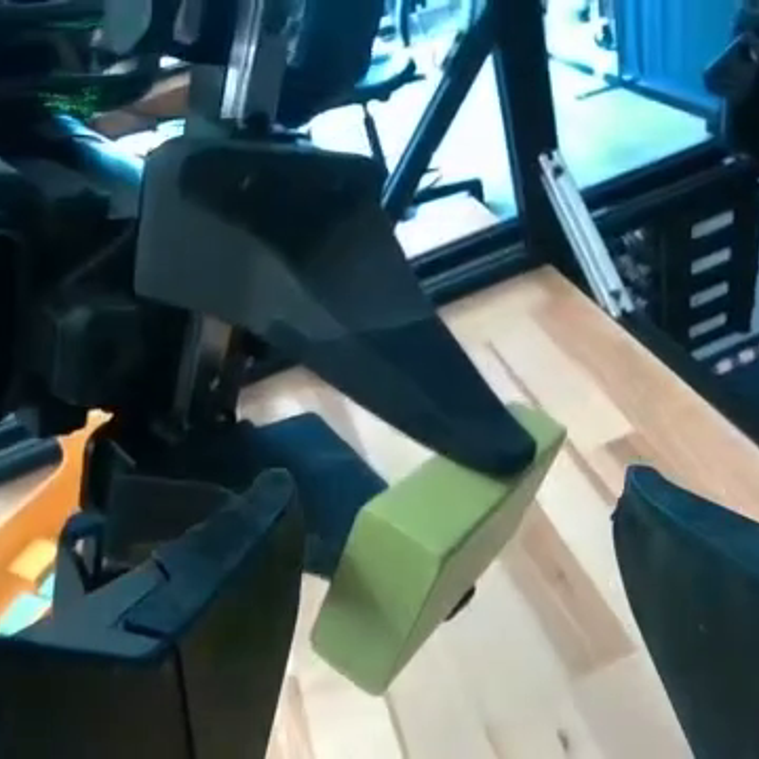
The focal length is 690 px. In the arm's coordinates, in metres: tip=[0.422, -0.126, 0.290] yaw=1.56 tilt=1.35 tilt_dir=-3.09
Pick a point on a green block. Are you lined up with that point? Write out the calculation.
Green block: at (433, 530)
Where the gripper would land if it went straight down: (457, 505)
Gap right in the picture ≈ -0.004 m
Gap up in the picture ≈ -0.010 m
Picture right, in the arm's axes = (cos(yaw), sin(yaw)) = (cos(1.56), sin(1.56)) = (0.011, 1.000)
Picture up, in the arm's axes = (-sin(yaw), cos(yaw)) = (-1.000, 0.011)
Move = gap right × picture right + gap up × picture up = -0.004 × (0.011, 1.000) + (-0.010) × (-1.000, 0.011) = (0.010, -0.004) m
New position = tip + move = (0.422, -0.126) + (0.010, -0.004) = (0.432, -0.130) m
Length of the move = √(0.010² + (-0.004)²) = 0.011 m
Lined up (within 0.02 m)? 0.011 < 0.02, so yes
